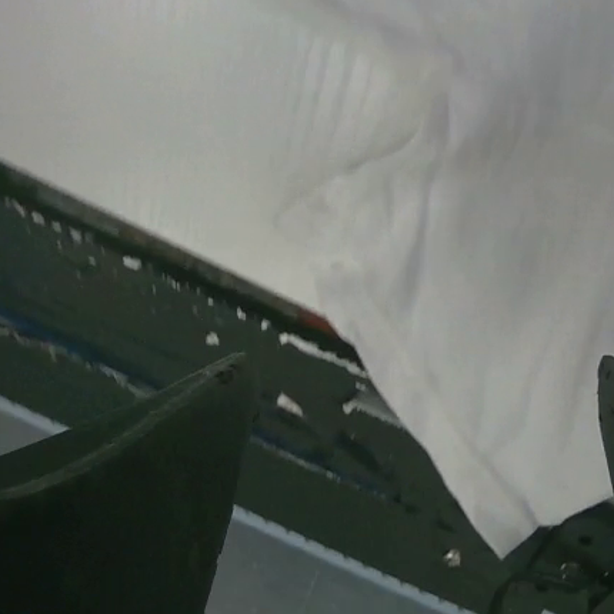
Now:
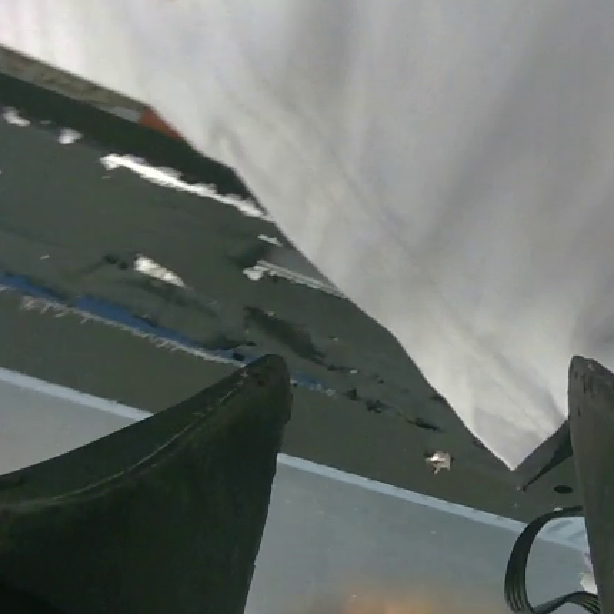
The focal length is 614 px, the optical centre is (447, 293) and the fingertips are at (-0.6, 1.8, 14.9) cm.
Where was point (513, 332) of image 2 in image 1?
[503, 453]
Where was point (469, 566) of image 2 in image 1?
out of view
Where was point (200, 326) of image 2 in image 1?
[306, 444]
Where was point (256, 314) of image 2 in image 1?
[343, 437]
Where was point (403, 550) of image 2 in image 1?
out of view
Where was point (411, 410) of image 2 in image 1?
[436, 512]
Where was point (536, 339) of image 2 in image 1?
[517, 458]
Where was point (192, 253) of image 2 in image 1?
[313, 393]
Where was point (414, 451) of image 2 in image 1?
[436, 551]
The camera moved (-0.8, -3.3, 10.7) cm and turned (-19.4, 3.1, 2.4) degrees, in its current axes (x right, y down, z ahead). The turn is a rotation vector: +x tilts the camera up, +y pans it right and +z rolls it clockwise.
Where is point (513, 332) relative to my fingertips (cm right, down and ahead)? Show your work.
Match in image 1: (503, 453)
Lens distortion: small
With the camera's turn undone = (503, 453) rotated by (19.4, -3.1, -2.4) degrees = (470, 240)
Shift in y = 240 - 332 = -92 px
Pixels from centre = 240 - 293 = -53 px
Depth = (focal length * move down - pixels from centre * move ahead) / shift = (614 * (-3.3) - (-53) * 10.7) / (-92) = (-2026.2 - (-567.1)) / (-92) = -1459.1 / (-92) = 15.9 cm
Right of the camera = (x - centre x) * depth / focal length = (513 - 447) * 15.9 / 614 = 1.7 cm
Down from the camera = (y - centre y) * depth / focal length = (332 - 293) * 15.9 / 614 = 1.0 cm
From the fingertips = (right, down, depth) - fingertips = (1.7, 1.0, 15.9) - (-0.6, 1.8, 14.9) = (2.3, -0.8, 1.0) cm
If I closed now, would that point be between the fingertips? maybe
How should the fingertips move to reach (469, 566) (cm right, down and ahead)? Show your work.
Match in image 1: out of view, so can't triangulate
Estimated depth ≈ 30.2 cm
Right of the camera = (x - centre x) * depth / focal length = (469 - 447) * 30.2 / 614 = 1.1 cm
Down from the camera = (y - centre y) * depth / focal length = (566 - 293) * 30.2 / 614 = 13.4 cm
From the fingertips = (right, down, depth) - fingertips = (1.1, 13.4, 30.2) - (-0.6, 1.8, 14.9) = (1.7, 11.6, 15.3) cm
If I closed now, would that point be between the fingertips? no
